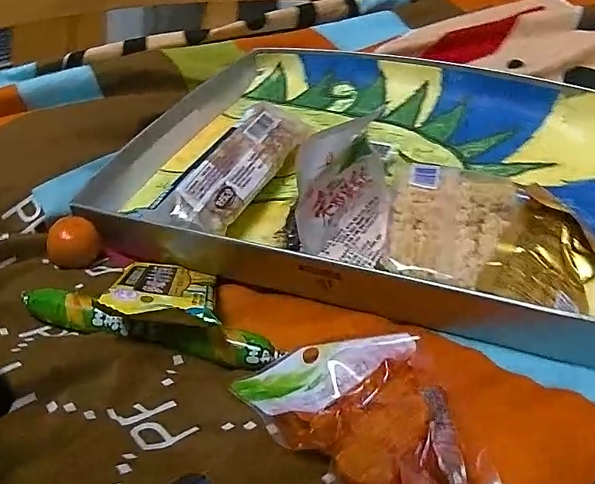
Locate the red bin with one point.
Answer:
Can't see any red bin.
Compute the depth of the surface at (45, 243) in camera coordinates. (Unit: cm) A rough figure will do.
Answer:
34 centimetres.
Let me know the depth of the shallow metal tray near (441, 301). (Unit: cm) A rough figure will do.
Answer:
26 centimetres.
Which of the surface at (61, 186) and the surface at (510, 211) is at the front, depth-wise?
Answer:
The surface at (510, 211).
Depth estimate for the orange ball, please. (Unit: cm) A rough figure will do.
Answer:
33 centimetres.
